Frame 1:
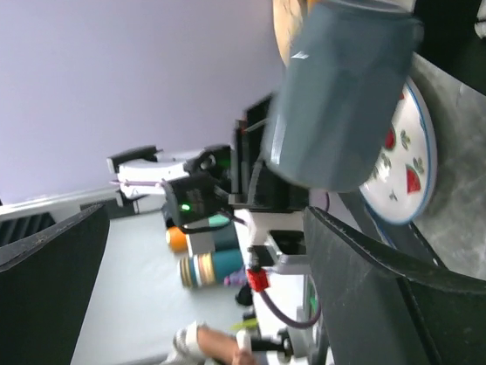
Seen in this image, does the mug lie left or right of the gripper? right
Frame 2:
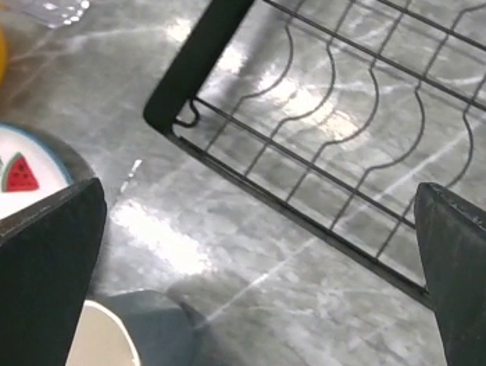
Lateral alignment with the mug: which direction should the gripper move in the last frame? left
